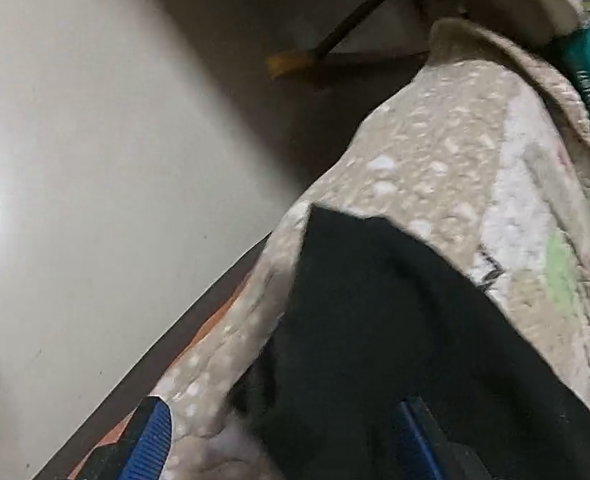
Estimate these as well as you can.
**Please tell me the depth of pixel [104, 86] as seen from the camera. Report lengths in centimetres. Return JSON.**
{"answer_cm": 49.1}

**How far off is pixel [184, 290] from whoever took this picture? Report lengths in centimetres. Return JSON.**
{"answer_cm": 50.1}

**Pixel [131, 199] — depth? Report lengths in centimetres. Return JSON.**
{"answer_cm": 48.4}

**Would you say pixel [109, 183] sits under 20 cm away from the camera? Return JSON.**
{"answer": false}

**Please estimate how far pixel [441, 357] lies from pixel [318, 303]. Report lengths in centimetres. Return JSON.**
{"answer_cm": 4.9}

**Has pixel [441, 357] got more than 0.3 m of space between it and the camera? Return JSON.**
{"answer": false}

